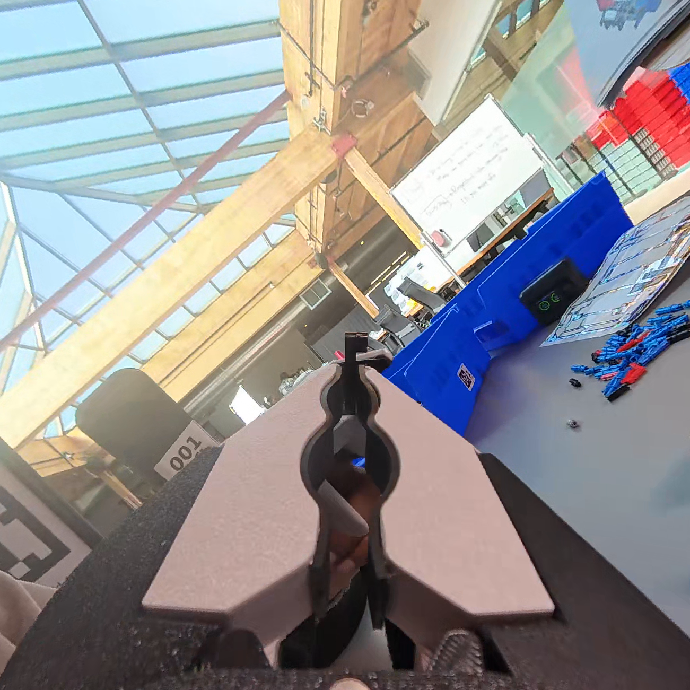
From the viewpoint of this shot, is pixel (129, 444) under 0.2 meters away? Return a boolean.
false
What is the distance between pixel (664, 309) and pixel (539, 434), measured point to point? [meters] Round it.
~0.15 meters
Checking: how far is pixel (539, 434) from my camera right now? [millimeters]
~343 millimeters
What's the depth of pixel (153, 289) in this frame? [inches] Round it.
~201 inches
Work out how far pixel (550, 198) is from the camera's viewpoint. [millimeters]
~3601 millimeters
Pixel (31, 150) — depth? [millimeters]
~5312 millimeters
